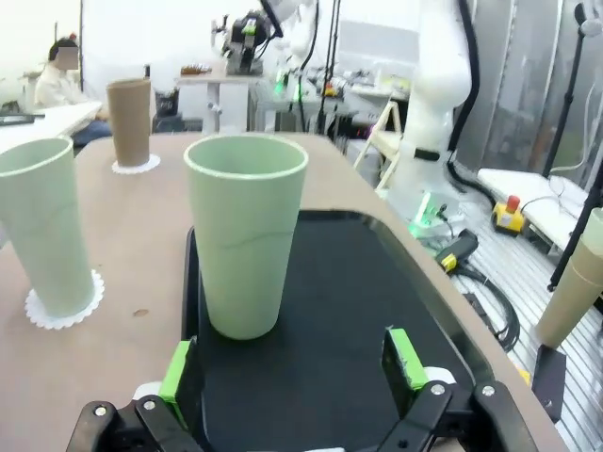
Not the pixel distance, the real one: how far is the spot at pixel (534, 136) from the spot at pixel (165, 98)?
=> roughly 3.26 metres
Next, the distance between the spot at pixel (363, 25) and the spot at pixel (304, 424).
=> roughly 2.32 metres
Tell me which of the spot at pixel (83, 90) and the spot at pixel (363, 25) is more distant from the lens.
=> the spot at pixel (83, 90)
Depth estimate for the spot at pixel (268, 121), please.
=> roughly 2.24 metres
Checking: how far is the spot at pixel (304, 424) from my camera right now?
=> roughly 0.23 metres
Compute the depth of the spot at pixel (430, 126) in camera coordinates.
=> roughly 0.68 metres
What is the distance between the camera and the spot at pixel (534, 136)?
=> roughly 2.50 metres
